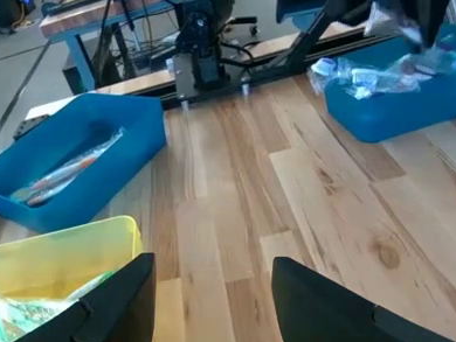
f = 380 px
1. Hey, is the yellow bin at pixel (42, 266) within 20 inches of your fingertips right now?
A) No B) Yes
B
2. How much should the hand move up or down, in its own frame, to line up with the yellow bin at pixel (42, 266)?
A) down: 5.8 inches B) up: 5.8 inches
A
